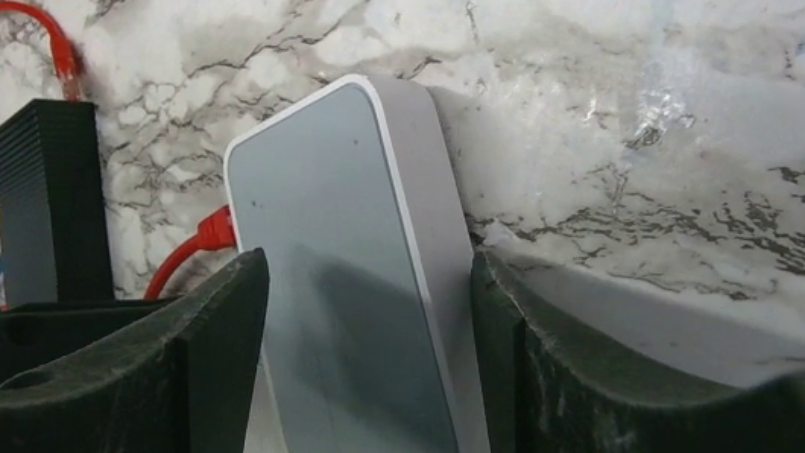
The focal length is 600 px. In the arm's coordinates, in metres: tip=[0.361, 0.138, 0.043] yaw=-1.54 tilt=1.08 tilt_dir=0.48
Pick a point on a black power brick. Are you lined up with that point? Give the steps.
Black power brick: pixel (44, 158)
Spot straight below the gripper: (365, 267)
Offset right in the picture: about -0.196 m
Offset up in the picture: about 0.043 m
Picture right, in the arm's axes = (cos(yaw), sin(yaw)) = (cos(-1.54), sin(-1.54)) = (0.031, -1.000)
Picture up, in the arm's axes = (-sin(yaw), cos(yaw)) = (1.000, 0.031)
Move = offset right * picture right + offset up * picture up = -0.196 * (0.031, -1.000) + 0.043 * (1.000, 0.031) = (0.037, 0.197) m
Target = tip + move = (0.361, 0.138) + (0.037, 0.197) = (0.398, 0.335) m
Length of the move = sqrt(0.037^2 + 0.197^2) = 0.200 m
Lined up (within 0.02 m)? 0.200 >= 0.02, so no
